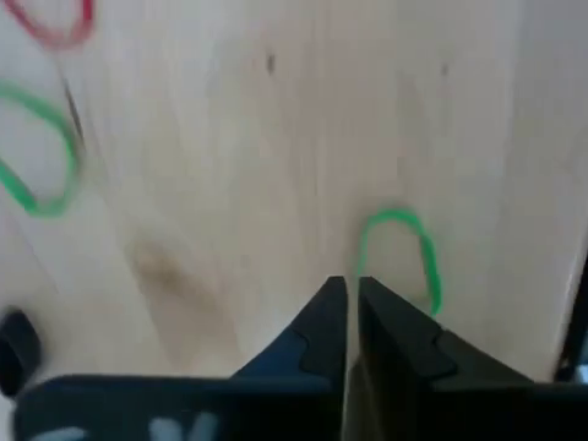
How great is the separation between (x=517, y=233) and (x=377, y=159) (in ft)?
0.255

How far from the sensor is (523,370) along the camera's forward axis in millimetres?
227

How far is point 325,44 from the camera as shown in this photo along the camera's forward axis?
0.493ft

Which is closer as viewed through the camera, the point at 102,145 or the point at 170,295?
the point at 102,145

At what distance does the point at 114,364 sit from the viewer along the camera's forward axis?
24.1 cm

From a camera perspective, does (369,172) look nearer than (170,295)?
Yes

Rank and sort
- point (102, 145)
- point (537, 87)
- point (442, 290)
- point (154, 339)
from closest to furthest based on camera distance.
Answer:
point (537, 87) < point (102, 145) < point (442, 290) < point (154, 339)

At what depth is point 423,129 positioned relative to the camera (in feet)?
0.537

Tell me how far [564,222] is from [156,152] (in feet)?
0.618

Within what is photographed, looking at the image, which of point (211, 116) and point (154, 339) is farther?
point (154, 339)

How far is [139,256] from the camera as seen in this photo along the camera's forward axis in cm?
20.2

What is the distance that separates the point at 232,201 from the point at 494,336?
16.1 cm

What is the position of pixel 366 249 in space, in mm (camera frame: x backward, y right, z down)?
(-193, 36, 14)

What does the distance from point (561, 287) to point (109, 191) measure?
22.7 centimetres

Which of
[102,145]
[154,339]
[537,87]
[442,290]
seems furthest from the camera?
[154,339]

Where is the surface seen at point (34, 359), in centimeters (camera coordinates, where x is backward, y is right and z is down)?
(-23.5, -15.3, 8.2)

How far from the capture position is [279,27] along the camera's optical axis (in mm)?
148

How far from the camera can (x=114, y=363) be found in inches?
9.45

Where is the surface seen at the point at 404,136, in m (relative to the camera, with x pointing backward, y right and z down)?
(-0.165, 0.046, -0.035)

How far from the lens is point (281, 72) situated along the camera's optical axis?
15.6cm

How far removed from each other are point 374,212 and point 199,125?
0.086 m

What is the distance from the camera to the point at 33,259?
0.675 feet

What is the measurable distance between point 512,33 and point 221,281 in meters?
0.168
